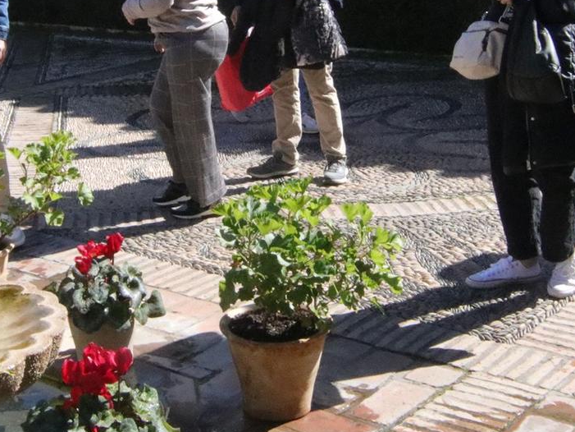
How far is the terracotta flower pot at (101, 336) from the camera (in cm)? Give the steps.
Endpoints: (68, 324), (134, 329)
Physical span ≈ 20.6 cm
Span in the image = √((134 − 68)² + (329 − 324)²) = 66 px
Focal length ≈ 1190 px
Distance from the camera = focal length × physical span / span in the image = 1190 × 20.6 / 66 = 371.4 cm
